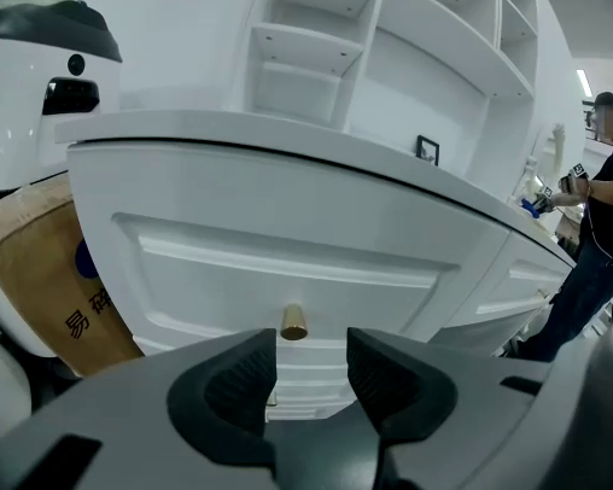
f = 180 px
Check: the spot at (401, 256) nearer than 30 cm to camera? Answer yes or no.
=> Yes.
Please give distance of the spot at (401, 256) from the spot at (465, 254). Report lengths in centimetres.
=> 7.1 cm.
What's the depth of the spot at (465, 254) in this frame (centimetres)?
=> 13.6 cm.
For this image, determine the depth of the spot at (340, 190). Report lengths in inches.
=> 4.2 in.
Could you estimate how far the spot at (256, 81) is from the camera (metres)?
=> 0.449 m.
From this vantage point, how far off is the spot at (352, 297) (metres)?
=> 0.147 m.
